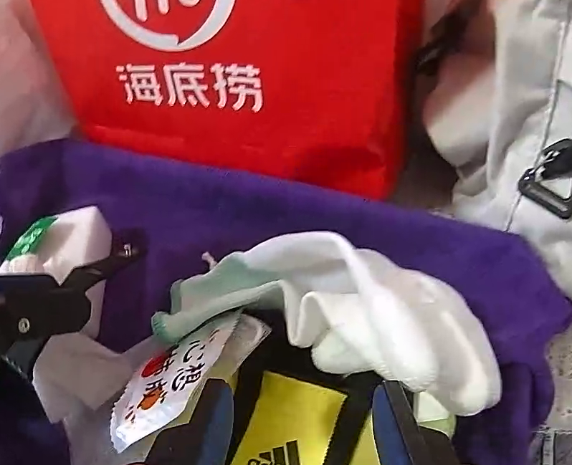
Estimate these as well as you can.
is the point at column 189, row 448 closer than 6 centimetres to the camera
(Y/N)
N
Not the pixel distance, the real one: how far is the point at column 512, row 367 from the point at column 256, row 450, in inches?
Somewhere around 4.5 inches.
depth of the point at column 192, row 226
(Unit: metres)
Its depth is about 0.272 metres.
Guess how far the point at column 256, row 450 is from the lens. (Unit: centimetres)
15.9 centimetres or so.
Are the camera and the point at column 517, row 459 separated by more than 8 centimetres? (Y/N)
Y
